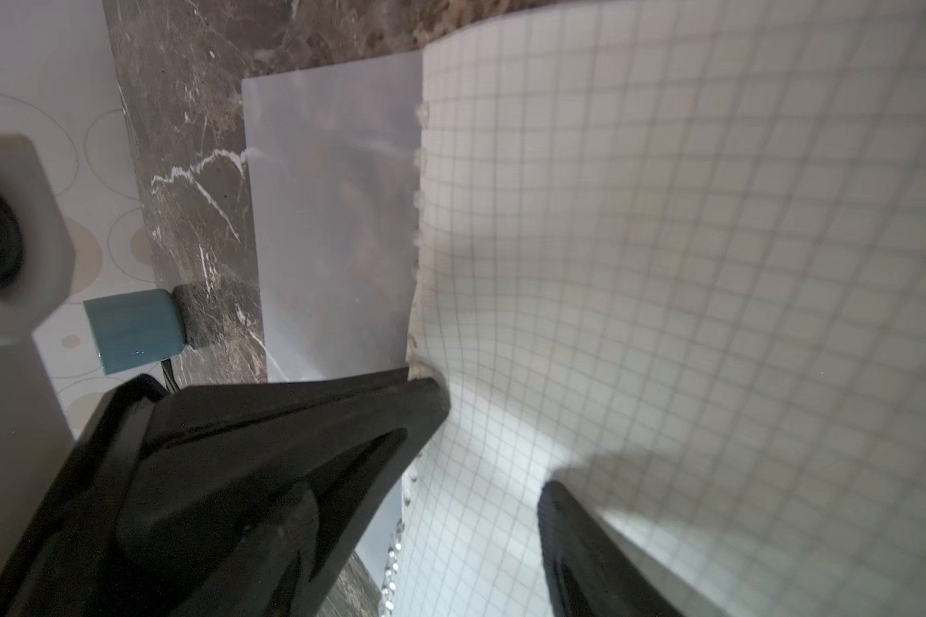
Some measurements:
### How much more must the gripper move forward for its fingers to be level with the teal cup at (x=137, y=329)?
24.6 cm

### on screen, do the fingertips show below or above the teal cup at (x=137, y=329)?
below

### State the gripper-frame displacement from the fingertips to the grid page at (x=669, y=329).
right: 4.7 cm; up: 5.3 cm; back: 0.3 cm

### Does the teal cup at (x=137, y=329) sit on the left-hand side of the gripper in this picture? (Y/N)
Y

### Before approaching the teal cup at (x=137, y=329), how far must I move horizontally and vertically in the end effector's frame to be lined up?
left: 30.1 cm; down: 9.4 cm

